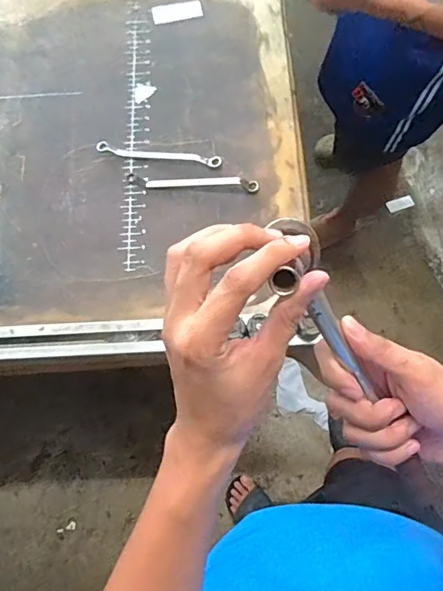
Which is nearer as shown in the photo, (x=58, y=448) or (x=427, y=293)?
(x=58, y=448)

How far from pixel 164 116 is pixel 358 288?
915 millimetres

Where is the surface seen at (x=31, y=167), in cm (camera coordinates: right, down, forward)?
(-32.2, -21.8, 81.7)

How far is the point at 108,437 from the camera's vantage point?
151.9 cm

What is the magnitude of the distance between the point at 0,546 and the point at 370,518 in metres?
1.285

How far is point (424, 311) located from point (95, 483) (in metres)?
1.195

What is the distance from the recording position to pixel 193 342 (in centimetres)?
26.2

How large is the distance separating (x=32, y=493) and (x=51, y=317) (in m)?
0.981

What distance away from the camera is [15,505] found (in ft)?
4.719

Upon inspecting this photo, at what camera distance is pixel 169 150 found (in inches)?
32.67

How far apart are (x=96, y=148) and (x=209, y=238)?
626 mm

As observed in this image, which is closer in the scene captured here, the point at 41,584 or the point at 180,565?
the point at 180,565

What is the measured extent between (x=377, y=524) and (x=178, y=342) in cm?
41.7

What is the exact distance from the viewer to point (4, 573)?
141.4 cm

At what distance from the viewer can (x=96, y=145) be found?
0.813 meters

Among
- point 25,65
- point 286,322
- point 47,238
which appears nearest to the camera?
point 286,322

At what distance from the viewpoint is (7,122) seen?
2.774ft

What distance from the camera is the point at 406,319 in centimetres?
155.8

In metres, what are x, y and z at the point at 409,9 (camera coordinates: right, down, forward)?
(0.247, -0.375, 0.629)

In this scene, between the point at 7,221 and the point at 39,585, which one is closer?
the point at 7,221

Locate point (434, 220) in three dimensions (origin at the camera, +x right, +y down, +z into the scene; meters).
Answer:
(0.758, -0.266, 1.696)

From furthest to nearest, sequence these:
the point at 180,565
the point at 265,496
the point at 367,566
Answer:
the point at 265,496
the point at 367,566
the point at 180,565

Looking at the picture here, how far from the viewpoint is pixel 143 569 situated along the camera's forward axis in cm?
33.1
